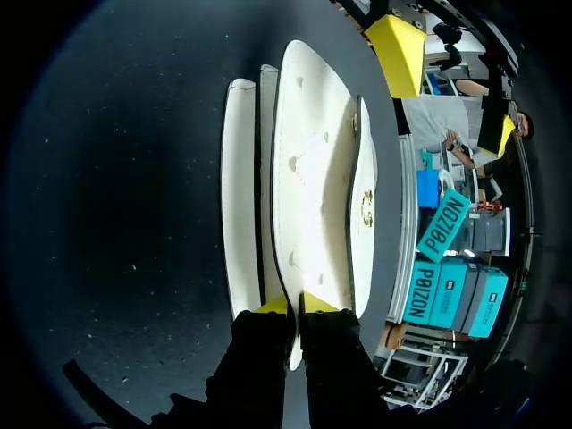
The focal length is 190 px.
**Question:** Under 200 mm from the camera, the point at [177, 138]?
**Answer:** yes

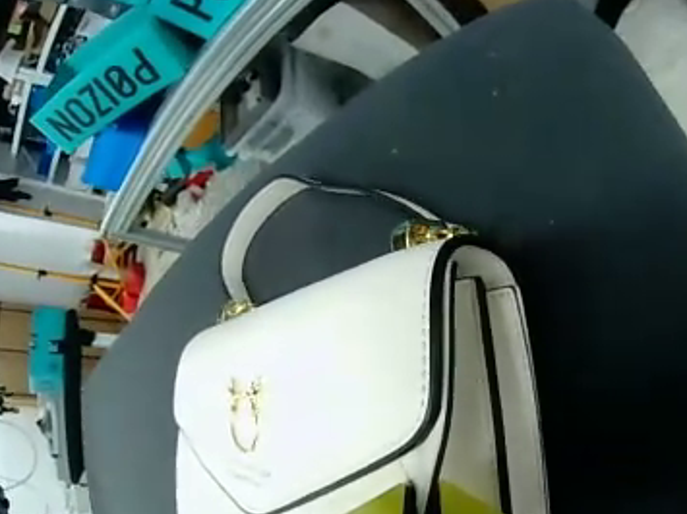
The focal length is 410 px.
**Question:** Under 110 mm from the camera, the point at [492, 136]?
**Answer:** no

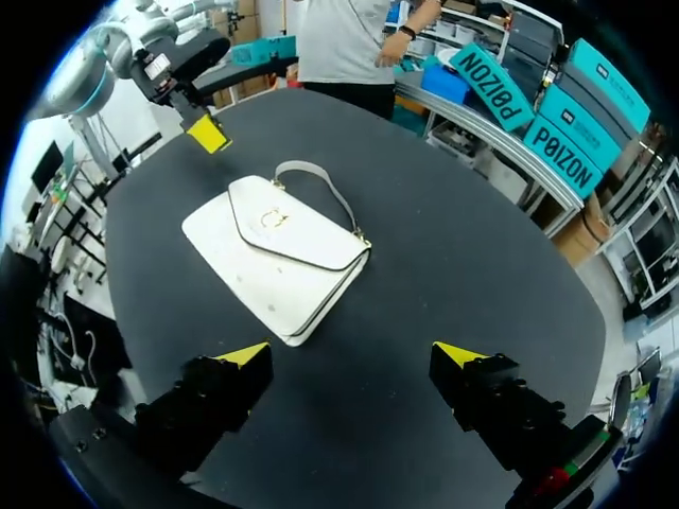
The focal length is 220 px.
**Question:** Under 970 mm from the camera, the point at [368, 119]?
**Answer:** yes

